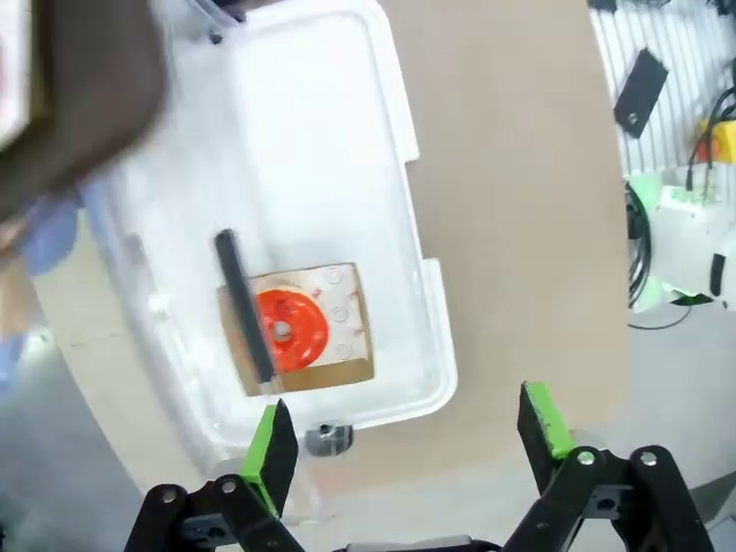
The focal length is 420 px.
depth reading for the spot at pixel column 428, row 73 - 37.4 cm
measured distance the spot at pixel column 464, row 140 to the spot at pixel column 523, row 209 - 9.8 cm
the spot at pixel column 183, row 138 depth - 37.3 cm
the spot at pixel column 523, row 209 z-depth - 42.1 cm
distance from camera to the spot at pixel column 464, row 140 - 39.6 cm
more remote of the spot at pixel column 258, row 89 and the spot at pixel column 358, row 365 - the spot at pixel column 358, row 365
